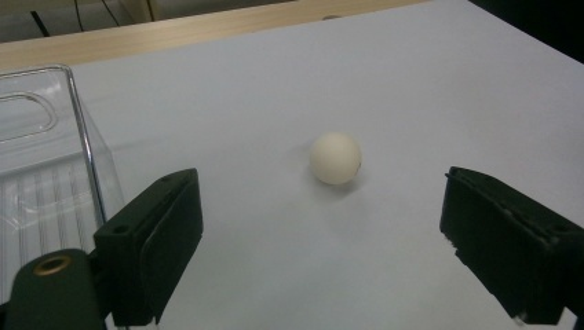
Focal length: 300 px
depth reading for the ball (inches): 8.4
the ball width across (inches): 1.5
